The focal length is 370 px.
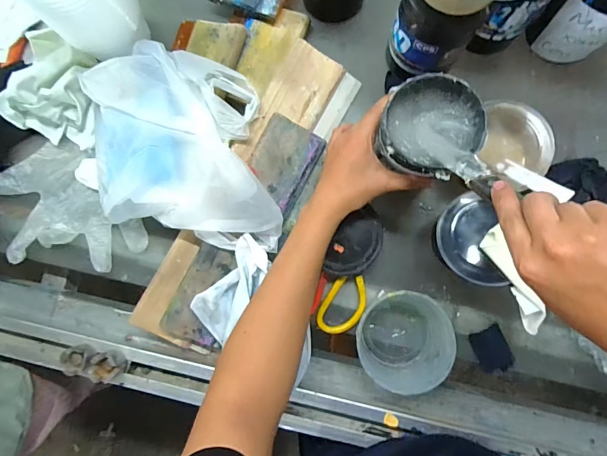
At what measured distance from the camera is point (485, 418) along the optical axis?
521 mm

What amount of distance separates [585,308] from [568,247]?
1.61 inches

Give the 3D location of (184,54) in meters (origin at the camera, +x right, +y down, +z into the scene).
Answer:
(-0.171, -0.248, 0.509)

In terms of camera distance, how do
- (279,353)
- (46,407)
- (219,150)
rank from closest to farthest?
(279,353)
(219,150)
(46,407)

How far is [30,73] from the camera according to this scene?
49.1 cm

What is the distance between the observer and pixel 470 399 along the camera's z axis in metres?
0.522

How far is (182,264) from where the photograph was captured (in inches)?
20.01

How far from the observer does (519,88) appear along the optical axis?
56.4 centimetres

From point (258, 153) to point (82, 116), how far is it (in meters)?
0.285

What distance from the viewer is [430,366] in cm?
49.3

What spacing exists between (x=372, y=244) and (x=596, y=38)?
40.3cm

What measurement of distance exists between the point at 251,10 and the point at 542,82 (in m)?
0.461

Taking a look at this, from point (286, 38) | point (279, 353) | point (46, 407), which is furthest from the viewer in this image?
point (46, 407)

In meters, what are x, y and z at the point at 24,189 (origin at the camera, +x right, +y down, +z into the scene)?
(-0.428, -0.059, 0.557)

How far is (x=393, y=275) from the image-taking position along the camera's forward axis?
54.0cm

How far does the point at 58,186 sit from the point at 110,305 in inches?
7.91

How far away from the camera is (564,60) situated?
0.533 meters

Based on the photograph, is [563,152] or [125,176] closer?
[125,176]

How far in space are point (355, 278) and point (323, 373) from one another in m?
0.142

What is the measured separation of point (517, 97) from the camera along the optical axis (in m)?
0.562

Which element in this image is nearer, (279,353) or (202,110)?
(279,353)

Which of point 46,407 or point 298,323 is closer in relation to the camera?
point 298,323

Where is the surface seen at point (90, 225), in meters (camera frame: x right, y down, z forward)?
(-0.318, -0.005, 0.548)
